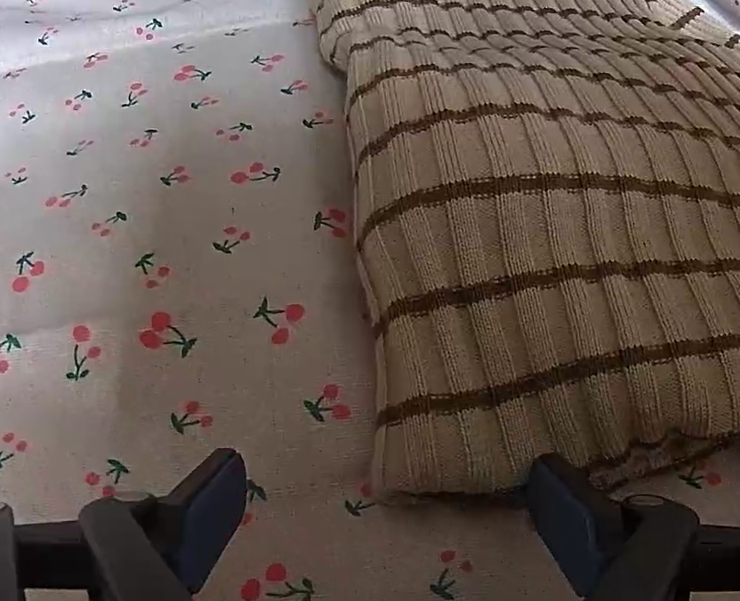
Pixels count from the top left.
Q1. Determine whether the point at x=581, y=243 is positioned farther from the camera than the point at x=181, y=6. True or false?
A1. False.

Q2. What's the distance to the point at x=20, y=92 from the camera position? Tell me briefly.
A2. I'd say 28.9 centimeters.

Q3. Give an estimate of the distance between the point at x=65, y=60 and the point at x=305, y=412. Tell me briefly.
A3. Around 24.8 centimeters.

